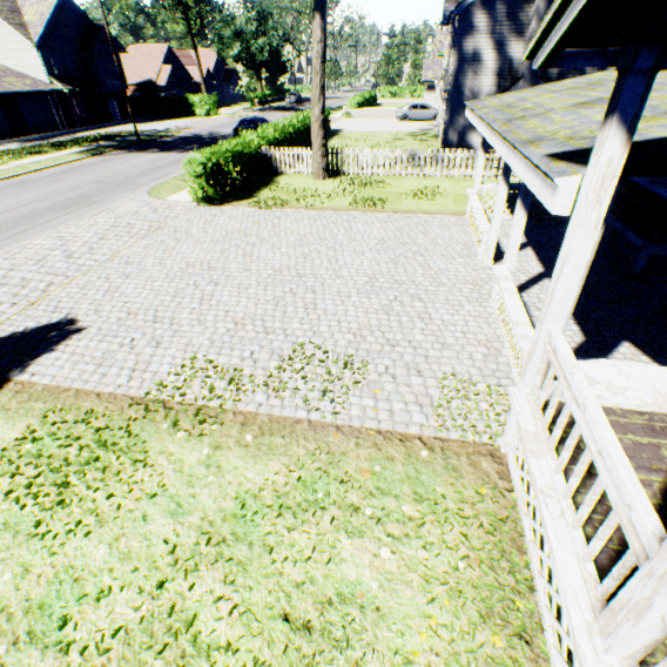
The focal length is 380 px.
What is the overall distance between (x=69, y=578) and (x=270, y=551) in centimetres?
209

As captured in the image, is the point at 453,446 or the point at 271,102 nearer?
the point at 453,446

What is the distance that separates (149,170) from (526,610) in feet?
77.6

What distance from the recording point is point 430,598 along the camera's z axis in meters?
3.77

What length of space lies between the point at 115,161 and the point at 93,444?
23.5m

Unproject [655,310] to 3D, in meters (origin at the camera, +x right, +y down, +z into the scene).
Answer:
(6.86, -0.50, 7.87)

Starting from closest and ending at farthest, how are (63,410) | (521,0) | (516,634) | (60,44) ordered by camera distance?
(516,634)
(63,410)
(521,0)
(60,44)

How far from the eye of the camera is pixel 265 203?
14.7 metres

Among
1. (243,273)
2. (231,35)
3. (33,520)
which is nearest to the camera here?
(33,520)

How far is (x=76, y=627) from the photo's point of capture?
147 inches

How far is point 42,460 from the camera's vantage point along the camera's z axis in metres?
5.29

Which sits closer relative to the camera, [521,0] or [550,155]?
[550,155]

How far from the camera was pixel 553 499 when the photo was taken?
11.3 ft

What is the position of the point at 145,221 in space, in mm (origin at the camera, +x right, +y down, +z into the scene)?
(-6722, -4030, 13353)

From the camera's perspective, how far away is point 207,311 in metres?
8.33

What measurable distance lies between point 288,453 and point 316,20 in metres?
16.8

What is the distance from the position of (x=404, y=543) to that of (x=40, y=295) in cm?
978

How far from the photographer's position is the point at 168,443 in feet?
17.9

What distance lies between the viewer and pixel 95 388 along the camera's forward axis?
253 inches

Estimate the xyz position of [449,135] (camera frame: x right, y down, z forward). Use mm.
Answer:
(6955, -11922, 21946)

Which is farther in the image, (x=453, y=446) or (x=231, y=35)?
(x=231, y=35)

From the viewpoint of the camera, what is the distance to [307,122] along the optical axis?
25130 mm

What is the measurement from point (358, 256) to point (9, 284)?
8937mm
